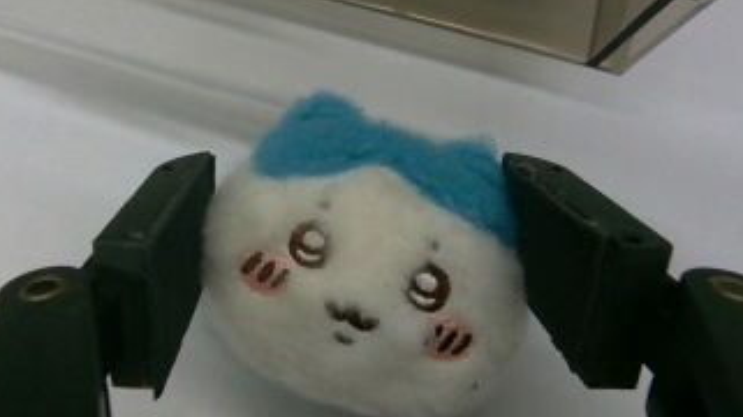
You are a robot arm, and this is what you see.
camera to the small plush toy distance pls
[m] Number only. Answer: 0.070
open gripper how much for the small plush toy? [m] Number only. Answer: 0.051
